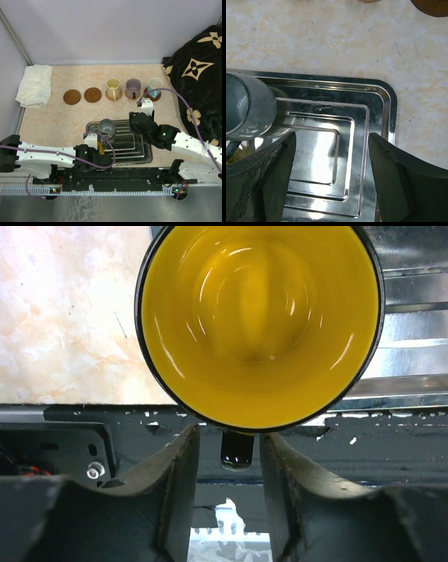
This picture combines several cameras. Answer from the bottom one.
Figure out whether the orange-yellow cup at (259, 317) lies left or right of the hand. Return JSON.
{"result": "right"}

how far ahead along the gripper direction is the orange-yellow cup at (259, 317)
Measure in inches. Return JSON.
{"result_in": 2.0}

